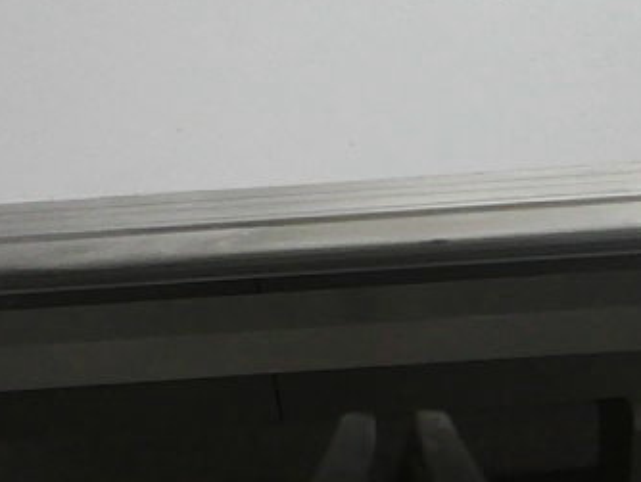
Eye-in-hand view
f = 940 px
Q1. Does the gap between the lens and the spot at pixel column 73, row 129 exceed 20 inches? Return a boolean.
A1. false

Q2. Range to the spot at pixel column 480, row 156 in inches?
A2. 9.6

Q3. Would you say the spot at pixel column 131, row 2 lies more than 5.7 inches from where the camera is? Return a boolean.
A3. true

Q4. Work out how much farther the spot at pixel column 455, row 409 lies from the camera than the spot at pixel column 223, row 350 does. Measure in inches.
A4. 2.2

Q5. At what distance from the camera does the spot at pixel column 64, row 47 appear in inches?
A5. 10.3

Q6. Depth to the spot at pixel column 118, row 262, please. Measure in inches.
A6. 9.7

